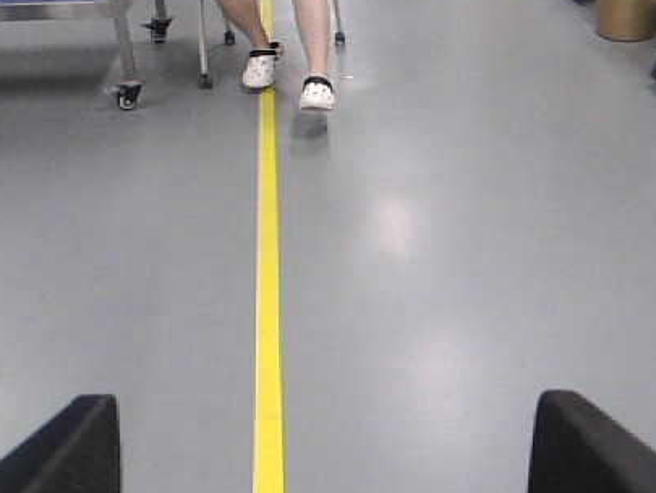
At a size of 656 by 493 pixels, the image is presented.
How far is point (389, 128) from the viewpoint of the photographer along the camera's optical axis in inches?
109.38

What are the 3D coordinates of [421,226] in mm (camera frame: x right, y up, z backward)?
(262, 57, -2232)

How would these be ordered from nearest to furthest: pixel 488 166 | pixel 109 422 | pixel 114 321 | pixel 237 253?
1. pixel 109 422
2. pixel 114 321
3. pixel 237 253
4. pixel 488 166

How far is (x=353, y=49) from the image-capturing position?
11.374 feet

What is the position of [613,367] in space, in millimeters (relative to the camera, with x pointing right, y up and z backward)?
(611, -259, -1725)

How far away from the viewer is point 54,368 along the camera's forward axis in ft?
5.794

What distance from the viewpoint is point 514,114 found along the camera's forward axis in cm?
285.8

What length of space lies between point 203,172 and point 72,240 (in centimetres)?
49.7

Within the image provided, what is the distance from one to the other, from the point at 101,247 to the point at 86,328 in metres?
0.354

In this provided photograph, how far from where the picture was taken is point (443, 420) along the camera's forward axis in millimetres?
1605

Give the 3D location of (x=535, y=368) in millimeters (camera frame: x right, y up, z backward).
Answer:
(446, -264, -1726)

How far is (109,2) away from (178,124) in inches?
18.62

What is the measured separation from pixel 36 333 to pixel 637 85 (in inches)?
91.98

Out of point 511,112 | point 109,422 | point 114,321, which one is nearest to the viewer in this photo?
point 109,422

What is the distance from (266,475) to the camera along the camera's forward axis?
1496mm

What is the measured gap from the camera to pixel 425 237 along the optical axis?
218.4 centimetres

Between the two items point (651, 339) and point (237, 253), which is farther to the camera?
point (237, 253)

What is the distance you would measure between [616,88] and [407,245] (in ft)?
4.532

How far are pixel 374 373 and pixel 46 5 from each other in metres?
1.882

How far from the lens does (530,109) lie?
9.454 ft

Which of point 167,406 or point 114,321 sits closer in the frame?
point 167,406

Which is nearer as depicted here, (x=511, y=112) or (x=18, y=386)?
(x=18, y=386)

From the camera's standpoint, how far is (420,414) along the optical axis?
1.619 m
